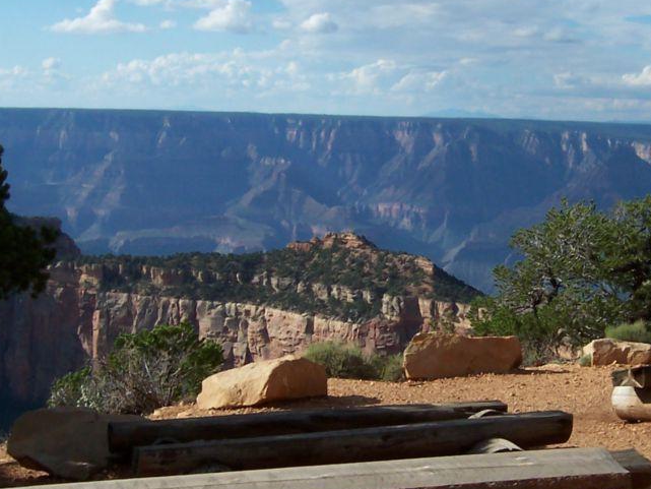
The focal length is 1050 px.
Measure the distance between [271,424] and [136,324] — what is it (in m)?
43.4

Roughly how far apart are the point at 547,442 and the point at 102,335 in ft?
159

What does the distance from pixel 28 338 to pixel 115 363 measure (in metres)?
52.2

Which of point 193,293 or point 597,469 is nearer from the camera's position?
point 597,469

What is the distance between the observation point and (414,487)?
12.7ft

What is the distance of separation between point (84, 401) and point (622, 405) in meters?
6.52

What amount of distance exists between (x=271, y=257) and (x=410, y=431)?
42251 millimetres

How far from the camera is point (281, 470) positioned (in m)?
4.21

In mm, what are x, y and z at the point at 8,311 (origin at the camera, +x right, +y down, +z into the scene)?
(-18604, 3980, 62818)

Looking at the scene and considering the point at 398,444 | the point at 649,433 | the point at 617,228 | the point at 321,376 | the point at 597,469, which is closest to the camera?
the point at 597,469

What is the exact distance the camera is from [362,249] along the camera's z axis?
4373 centimetres

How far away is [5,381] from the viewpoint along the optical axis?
60.8 m

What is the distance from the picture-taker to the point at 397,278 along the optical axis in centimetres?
4026

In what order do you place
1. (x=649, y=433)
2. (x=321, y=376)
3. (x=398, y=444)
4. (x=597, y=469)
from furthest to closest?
(x=321, y=376) > (x=649, y=433) > (x=398, y=444) > (x=597, y=469)

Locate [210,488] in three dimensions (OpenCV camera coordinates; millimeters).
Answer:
(-437, 931, 4000)

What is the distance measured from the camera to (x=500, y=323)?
18.7 meters

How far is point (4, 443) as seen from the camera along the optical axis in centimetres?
911

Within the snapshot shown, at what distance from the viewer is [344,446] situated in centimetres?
577

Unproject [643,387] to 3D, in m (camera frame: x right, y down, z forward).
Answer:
(2.47, 1.11, 7.97)

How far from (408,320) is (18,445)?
30.8m

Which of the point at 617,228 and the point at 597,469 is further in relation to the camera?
the point at 617,228

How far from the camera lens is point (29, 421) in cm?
723

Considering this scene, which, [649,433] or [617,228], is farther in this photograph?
[617,228]
